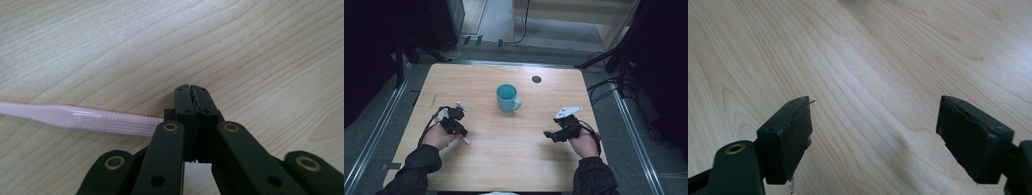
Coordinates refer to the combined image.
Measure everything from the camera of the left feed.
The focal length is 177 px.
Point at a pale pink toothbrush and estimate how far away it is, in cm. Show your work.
Pixel: (81, 118)
Edge pixels: (79, 128), (81, 107)
Span in the image = √((81 − 79)² + (128 − 107)²) = 21 px
Actual span ≈ 1.2 cm
Depth = focal length × actual span ÷ span in the image = 177 × 1.2 ÷ 21 = 10.1 cm
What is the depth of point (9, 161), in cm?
9.6
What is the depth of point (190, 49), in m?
0.107
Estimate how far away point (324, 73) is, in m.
0.129
